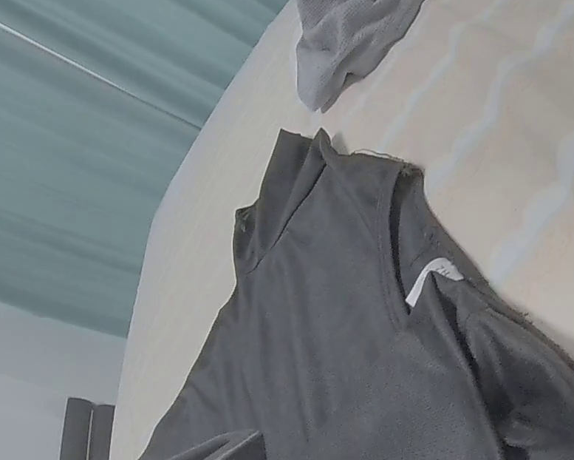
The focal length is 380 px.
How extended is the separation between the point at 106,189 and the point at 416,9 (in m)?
1.96

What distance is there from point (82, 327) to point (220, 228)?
250.3cm

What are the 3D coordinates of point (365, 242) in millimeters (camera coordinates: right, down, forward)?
(52, 9, 254)

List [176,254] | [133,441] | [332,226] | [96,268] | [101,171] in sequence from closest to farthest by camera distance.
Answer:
[332,226] → [133,441] → [176,254] → [101,171] → [96,268]

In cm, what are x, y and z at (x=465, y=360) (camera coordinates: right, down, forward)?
(6.9, 5.3, 13.6)

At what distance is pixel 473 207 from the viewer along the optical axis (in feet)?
0.61

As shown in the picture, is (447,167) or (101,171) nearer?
(447,167)

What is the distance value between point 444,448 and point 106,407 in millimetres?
2659

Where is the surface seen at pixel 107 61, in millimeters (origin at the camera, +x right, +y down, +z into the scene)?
(-777, -677, 1554)

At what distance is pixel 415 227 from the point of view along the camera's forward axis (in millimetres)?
213

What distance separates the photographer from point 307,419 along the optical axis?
242 millimetres

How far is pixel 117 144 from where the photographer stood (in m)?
1.83

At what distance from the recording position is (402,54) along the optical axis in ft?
1.05

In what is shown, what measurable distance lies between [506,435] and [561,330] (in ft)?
0.15

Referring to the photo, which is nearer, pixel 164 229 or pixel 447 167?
pixel 447 167

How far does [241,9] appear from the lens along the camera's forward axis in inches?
57.23

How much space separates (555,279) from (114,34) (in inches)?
69.93

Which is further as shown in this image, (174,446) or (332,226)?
(174,446)

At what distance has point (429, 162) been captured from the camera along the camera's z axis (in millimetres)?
231

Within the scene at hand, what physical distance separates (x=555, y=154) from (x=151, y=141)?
188.2 centimetres

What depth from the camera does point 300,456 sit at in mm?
217

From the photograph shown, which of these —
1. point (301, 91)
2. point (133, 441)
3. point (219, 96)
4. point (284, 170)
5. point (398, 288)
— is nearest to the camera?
point (398, 288)

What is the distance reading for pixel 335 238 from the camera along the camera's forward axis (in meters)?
0.29
